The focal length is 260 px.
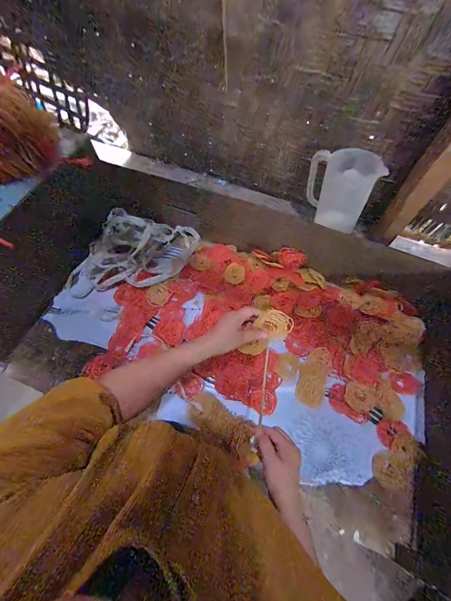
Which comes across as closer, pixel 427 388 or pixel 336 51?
pixel 336 51

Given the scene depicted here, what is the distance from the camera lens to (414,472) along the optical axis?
1.674 feet

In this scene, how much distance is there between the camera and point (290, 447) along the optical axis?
0.41 metres

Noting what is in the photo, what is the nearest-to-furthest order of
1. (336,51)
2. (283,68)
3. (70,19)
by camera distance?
(336,51) < (283,68) < (70,19)

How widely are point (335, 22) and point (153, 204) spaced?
1.768 ft

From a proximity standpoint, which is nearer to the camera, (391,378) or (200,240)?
(391,378)

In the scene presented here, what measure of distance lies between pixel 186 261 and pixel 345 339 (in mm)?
462

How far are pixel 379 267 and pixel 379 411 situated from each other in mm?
335

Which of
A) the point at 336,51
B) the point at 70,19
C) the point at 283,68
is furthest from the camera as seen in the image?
the point at 70,19

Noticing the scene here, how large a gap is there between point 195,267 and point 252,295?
17.8 cm

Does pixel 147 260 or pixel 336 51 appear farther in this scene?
pixel 147 260

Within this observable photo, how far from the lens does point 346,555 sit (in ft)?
1.58

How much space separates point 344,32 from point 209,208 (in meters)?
0.46

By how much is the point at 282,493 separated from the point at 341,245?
561 millimetres

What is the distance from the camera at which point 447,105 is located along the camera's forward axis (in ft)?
1.44

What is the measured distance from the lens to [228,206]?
76.0cm

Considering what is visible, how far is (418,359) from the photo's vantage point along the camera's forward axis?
2.037ft

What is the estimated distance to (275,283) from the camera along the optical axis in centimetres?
69.4

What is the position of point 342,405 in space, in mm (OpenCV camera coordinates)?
(262, 235, 576)

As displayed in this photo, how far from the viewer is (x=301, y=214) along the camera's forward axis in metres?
0.69

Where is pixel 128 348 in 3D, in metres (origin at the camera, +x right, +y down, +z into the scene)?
(-0.233, 0.116, 0.616)

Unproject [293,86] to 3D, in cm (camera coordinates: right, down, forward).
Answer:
(13.4, -42.1, 50.5)

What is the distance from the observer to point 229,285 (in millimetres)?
691
